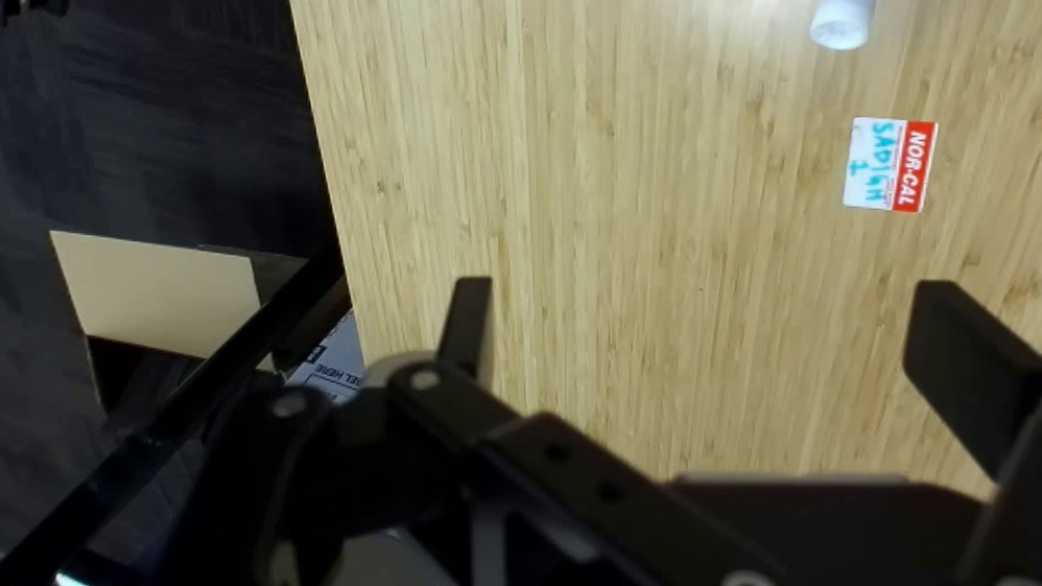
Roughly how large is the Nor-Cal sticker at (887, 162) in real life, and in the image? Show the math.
Actual size ≈ 3.8 cm
Edges: (848, 158), (928, 168)
Apparent size = √((928 − 848)² + (168 − 158)²) = 81 px
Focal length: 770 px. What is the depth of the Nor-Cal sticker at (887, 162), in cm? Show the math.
Depth = focal length × actual size ÷ apparent size = 770 × 3.8 ÷ 81 = 36.1 cm
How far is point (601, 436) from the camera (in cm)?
56.0
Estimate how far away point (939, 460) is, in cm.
47.4
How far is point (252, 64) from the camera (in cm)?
142.2
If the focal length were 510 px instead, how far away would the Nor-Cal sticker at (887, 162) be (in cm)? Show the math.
Depth = focal length × actual size ÷ apparent size = 510 × 3.8 ÷ 81 = 23.9 cm
